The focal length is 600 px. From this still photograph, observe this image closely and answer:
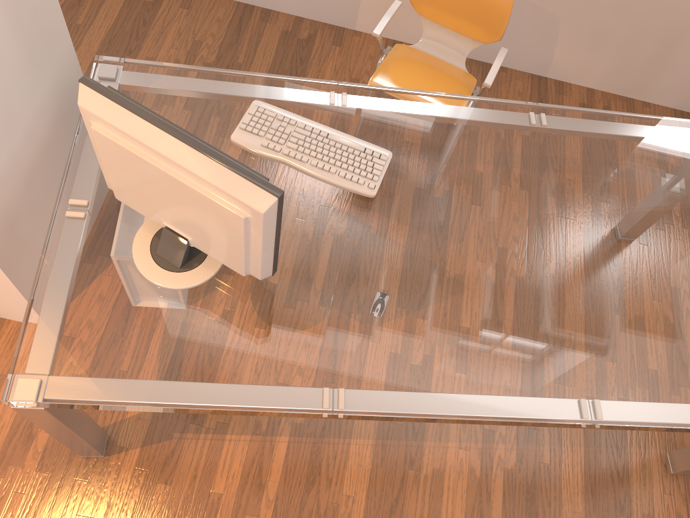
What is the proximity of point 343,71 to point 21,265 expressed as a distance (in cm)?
179

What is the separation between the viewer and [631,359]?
165 cm

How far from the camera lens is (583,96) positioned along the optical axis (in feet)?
10.4

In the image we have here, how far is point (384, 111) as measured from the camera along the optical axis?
6.35 ft

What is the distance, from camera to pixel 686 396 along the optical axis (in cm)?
162

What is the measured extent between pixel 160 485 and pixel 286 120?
1283mm

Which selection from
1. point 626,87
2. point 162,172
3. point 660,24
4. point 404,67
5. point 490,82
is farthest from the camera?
point 626,87

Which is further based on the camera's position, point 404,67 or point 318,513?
point 404,67

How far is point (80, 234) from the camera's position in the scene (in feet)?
5.20

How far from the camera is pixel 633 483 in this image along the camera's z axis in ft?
7.39

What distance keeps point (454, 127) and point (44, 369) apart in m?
1.38

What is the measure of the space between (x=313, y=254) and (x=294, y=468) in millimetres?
876

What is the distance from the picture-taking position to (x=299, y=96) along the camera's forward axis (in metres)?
1.91

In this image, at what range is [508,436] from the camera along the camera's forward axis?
2.27m

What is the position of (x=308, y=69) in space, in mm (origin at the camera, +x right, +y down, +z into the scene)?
(-180, -948, 2987)

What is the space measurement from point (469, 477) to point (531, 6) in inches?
85.0

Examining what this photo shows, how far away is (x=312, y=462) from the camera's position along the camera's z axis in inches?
83.5

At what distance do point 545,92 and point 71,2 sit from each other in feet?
8.06

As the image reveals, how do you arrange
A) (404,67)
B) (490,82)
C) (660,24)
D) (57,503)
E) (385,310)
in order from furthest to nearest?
(660,24)
(404,67)
(490,82)
(57,503)
(385,310)

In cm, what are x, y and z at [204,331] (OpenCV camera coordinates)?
(-36, 18, 151)

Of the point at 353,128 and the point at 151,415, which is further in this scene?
the point at 151,415

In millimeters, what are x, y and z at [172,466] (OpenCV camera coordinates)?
(-591, 711, 2051)
